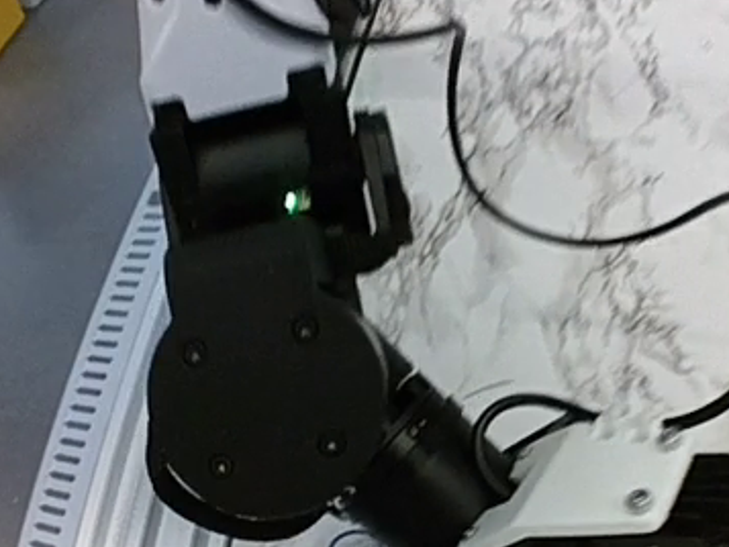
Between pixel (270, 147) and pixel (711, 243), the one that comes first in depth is pixel (270, 147).
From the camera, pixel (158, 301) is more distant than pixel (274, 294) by 27.3 centimeters.
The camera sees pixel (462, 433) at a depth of 22.7 centimeters.
